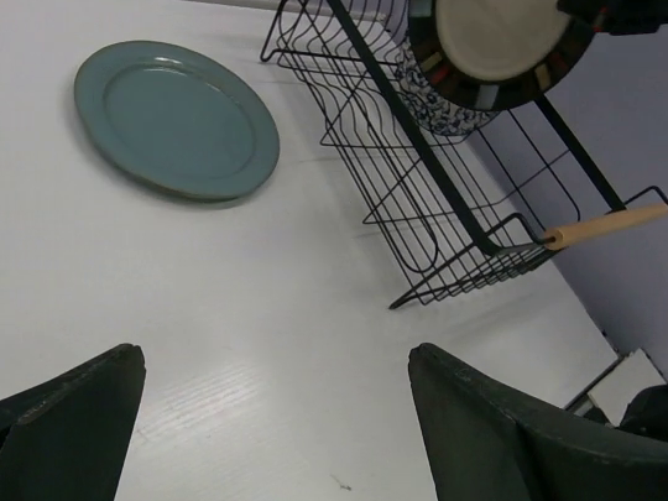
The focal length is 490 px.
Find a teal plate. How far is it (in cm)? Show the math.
Pixel: (163, 110)
Edges: (76, 77), (276, 162)
Apparent size = sqrt((276 - 76)^2 + (162 - 77)^2) = 217 px
Actual size: about 22.0 cm
Depth = focal length * actual size / apparent size = 490 * 22.0 / 217 = 49.7 cm
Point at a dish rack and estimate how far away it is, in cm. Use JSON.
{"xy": [460, 218], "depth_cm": 43.4}
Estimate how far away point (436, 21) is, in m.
0.567
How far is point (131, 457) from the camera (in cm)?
35.4
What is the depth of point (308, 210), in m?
0.562
